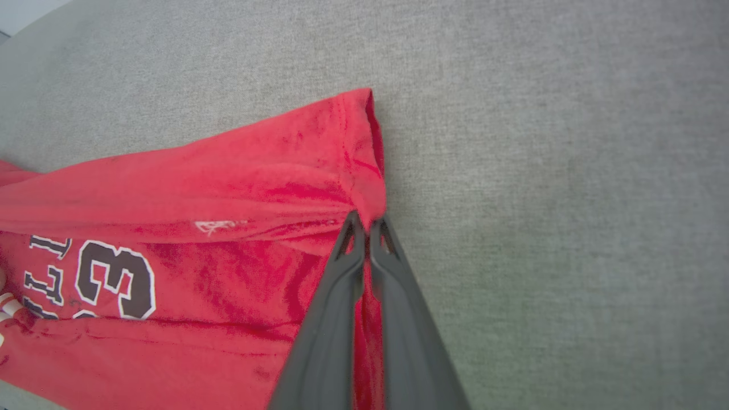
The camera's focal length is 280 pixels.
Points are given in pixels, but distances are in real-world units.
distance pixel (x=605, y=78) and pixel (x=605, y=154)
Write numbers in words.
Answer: thirty-seven millimetres
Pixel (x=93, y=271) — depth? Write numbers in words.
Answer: one hundred eighty-seven millimetres
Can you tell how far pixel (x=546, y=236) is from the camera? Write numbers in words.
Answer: one hundred eighteen millimetres
